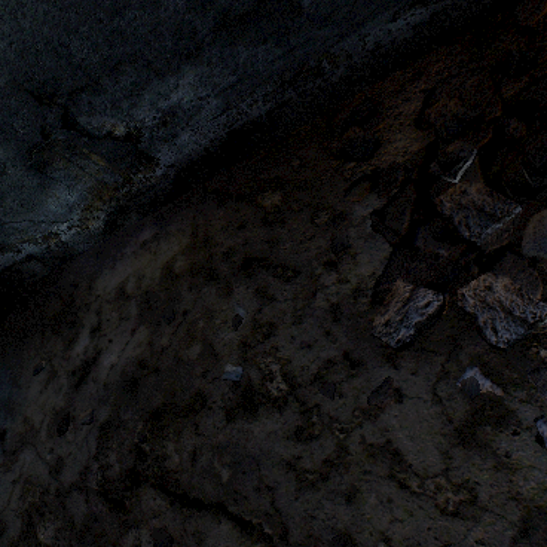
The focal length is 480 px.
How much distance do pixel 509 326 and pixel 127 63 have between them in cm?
284

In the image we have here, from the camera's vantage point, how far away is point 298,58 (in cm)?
346

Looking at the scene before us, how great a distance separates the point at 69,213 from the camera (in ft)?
14.3

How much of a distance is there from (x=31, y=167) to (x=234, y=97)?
5.88 ft

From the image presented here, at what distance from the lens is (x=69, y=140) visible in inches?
146

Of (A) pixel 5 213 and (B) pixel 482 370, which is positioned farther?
(A) pixel 5 213

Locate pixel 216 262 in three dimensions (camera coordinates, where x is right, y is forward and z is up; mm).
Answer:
(-466, 3733, 79)

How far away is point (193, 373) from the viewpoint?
3.32 m

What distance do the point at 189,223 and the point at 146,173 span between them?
571mm

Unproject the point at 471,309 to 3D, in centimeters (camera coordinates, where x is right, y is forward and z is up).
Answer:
(96, 250, -19)

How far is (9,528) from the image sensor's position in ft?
11.6

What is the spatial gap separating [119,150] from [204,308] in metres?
1.50

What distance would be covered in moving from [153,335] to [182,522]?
1.45m

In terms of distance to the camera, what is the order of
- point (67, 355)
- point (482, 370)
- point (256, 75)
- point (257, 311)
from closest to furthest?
point (482, 370), point (257, 311), point (256, 75), point (67, 355)

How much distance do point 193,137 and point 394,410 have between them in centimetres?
258

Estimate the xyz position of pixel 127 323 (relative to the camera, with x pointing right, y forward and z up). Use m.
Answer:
(-1.28, 3.96, -0.43)

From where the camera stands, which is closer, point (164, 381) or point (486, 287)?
point (486, 287)

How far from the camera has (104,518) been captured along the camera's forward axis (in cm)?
312

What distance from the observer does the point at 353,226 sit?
3.22 metres

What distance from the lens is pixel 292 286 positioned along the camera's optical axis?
324cm

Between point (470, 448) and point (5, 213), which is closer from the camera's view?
point (470, 448)

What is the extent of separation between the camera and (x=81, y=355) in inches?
161

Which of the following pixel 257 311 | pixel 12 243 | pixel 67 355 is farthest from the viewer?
pixel 12 243
